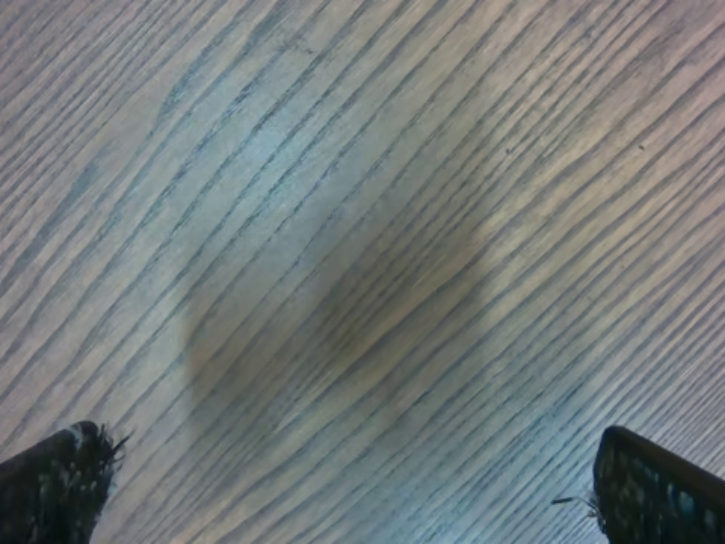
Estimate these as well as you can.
> How far is point (227, 157) from me, looking through this camera? Tell me briefly.
About 7.1 in.
> Range to point (482, 277)? Tell me briefly.
Maybe 7.4 in.
> Work out how far point (402, 85) is from the camera's viewpoint. Tell me briefly.
Maybe 7.1 in.
> What's the distance to point (361, 203) from the camera position? Tell me briefly.
Depth: 7.3 in.
> What's the spatial distance between point (482, 277) and point (594, 244)? Tell me briefly.
The distance is about 1.8 in.
> Please report the distance between the lens and point (594, 244). Tell me briefly.
Estimated at 7.5 in.
